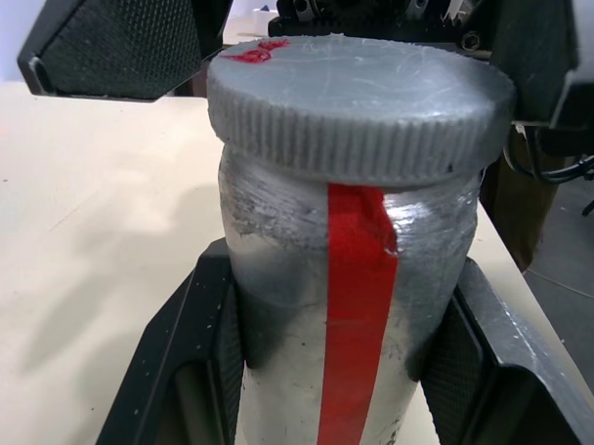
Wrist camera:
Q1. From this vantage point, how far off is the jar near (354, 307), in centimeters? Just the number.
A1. 6.0

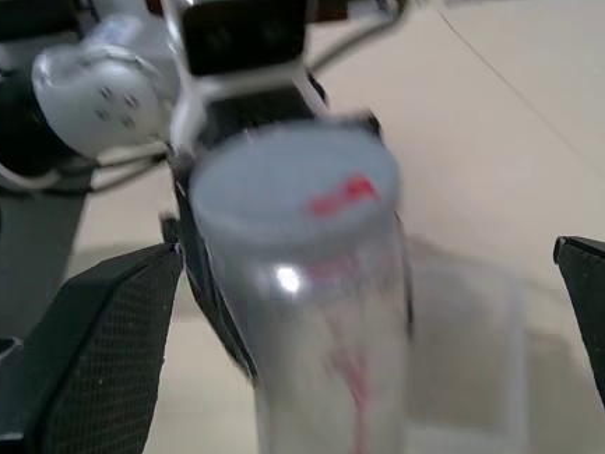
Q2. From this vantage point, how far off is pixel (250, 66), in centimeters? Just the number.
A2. 19.0

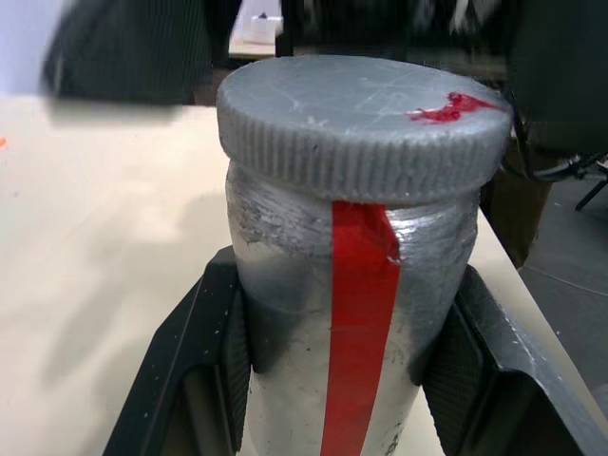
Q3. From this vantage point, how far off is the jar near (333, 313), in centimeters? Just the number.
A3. 6.0

